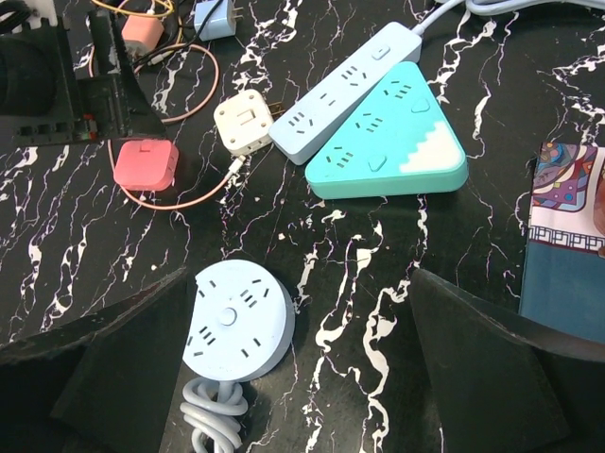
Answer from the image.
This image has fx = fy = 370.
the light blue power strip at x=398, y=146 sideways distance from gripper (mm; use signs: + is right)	80
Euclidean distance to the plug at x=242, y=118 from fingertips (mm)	282
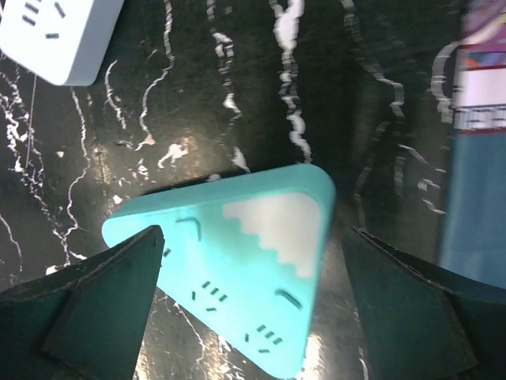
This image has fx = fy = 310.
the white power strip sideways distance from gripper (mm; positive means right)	-101
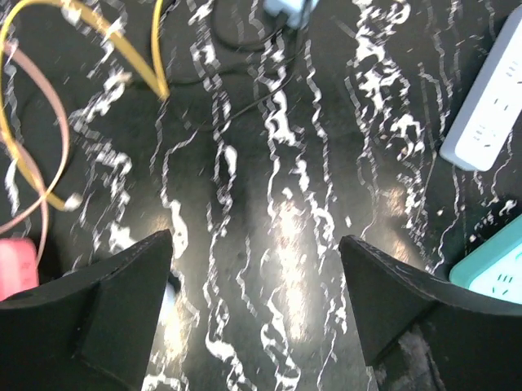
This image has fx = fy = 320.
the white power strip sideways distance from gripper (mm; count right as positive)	223
